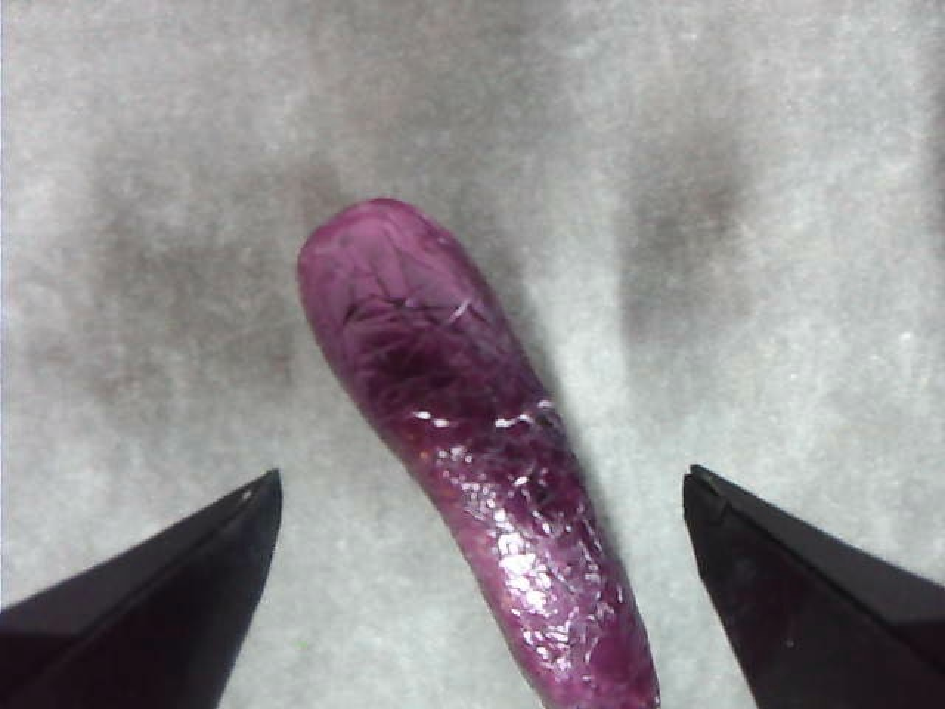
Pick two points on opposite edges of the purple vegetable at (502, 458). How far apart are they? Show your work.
True size ≈ 3.4 cm
Edges: (433, 502), (560, 422)
Apparent size = √((560 - 433)² + (502 - 422)²) = 150 px
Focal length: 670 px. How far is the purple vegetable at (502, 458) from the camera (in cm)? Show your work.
Depth = focal length · true size / apparent size = 670 · 3.4 / 150 = 15.2 cm
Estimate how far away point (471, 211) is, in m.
0.172
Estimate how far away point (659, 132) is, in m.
0.178
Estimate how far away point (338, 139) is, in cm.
16.6
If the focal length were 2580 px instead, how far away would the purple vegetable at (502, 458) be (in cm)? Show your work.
Depth = focal length · true size / apparent size = 2580 · 3.4 / 150 = 58.5 cm
